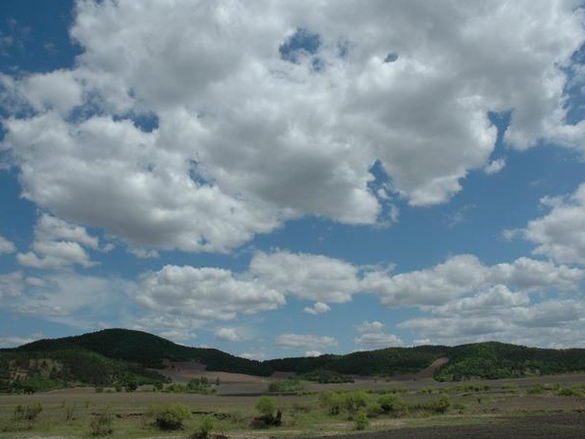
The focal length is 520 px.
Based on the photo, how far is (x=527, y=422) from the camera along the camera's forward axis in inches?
1653

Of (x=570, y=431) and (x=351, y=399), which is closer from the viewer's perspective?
(x=570, y=431)

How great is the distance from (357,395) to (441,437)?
25.8 meters

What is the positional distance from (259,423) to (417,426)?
45.4ft

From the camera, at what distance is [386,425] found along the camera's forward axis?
4419 cm

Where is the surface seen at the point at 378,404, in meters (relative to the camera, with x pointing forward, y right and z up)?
(54.77, 9.08, -19.77)

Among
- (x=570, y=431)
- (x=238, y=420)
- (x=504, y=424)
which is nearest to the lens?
(x=570, y=431)

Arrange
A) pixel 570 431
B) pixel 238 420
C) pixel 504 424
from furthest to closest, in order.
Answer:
pixel 238 420
pixel 504 424
pixel 570 431

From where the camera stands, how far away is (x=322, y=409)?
61.3 metres

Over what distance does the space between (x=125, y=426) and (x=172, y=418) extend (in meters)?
4.66

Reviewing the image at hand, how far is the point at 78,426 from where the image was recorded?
4337cm

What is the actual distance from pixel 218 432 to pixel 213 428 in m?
1.45

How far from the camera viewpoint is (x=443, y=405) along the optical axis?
56.5m

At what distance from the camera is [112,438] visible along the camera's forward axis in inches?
1461

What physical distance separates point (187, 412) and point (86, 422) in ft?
29.5

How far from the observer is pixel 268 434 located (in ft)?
128

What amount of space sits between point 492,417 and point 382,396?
41.5 feet

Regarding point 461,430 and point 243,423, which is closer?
point 461,430

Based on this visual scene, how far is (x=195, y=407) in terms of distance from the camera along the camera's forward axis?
233ft

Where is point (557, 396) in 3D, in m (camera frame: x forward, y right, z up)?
(71.18, 36.52, -24.66)

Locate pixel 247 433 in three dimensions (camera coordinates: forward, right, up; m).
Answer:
(40.21, -3.48, -16.77)

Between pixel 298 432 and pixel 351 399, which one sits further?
pixel 351 399

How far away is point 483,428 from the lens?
126 ft
